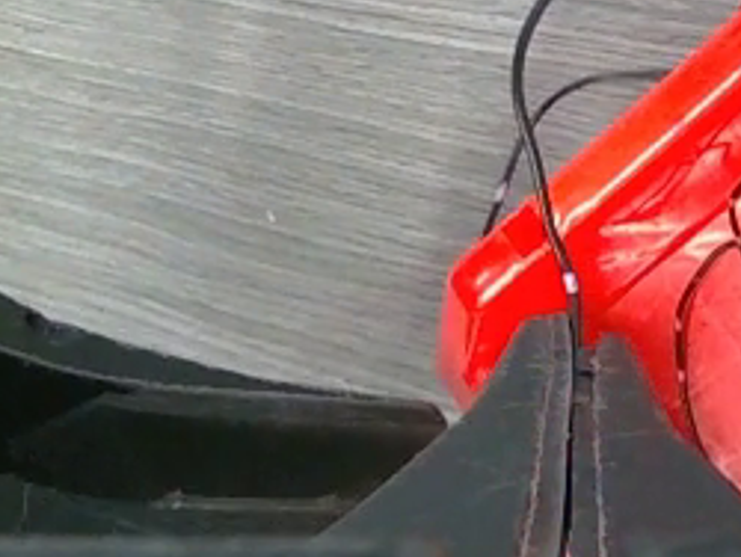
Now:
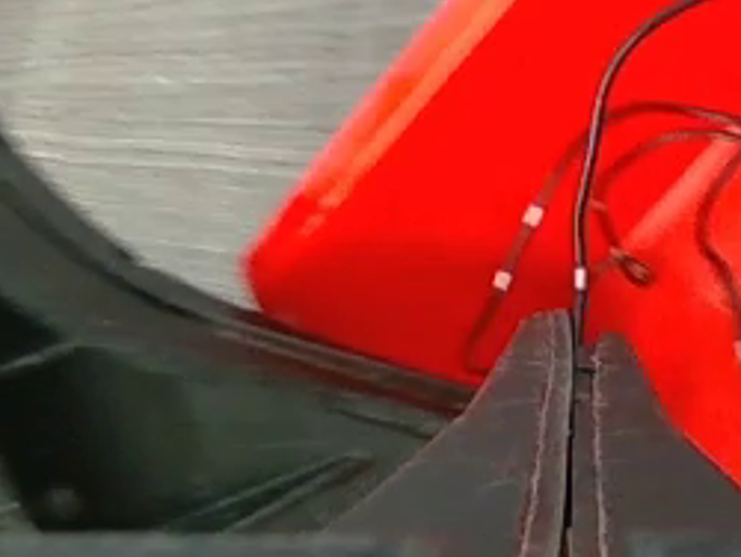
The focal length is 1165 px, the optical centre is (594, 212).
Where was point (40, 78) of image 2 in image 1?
out of view
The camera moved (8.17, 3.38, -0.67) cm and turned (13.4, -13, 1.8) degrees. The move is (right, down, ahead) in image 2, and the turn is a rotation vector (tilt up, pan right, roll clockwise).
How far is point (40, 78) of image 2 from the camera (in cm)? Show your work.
Match in image 1: out of view, so can't triangulate
Depth by eye ≈ 40.1 cm
